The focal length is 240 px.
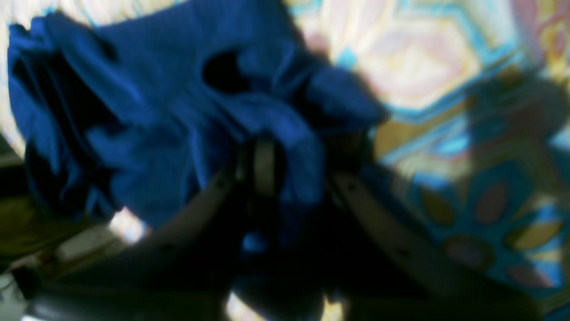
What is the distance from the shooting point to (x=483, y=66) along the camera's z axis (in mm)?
73

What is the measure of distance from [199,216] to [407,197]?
79 mm

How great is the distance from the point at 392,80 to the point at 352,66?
0.59 inches

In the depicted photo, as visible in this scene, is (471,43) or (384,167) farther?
(384,167)

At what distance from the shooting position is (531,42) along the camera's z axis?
66mm

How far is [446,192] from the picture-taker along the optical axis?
9.0cm

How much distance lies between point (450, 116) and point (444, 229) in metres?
0.04

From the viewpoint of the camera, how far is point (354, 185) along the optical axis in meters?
0.09

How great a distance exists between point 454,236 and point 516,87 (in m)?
0.06

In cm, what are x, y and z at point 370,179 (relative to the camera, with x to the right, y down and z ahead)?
(3.3, 0.7, 9.4)

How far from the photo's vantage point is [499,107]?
0.243ft

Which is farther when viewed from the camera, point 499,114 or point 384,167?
point 384,167

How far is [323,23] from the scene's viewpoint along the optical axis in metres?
0.09

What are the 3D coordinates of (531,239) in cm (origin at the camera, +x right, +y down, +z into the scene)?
(8.4, 2.7, 8.2)

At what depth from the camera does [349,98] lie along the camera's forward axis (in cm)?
8.7

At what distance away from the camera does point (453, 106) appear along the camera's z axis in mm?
80

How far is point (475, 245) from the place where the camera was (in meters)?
0.09

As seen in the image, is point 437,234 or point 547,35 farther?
point 437,234

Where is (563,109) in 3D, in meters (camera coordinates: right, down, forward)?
(0.078, -0.014, 0.067)

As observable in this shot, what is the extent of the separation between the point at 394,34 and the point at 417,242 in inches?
2.56
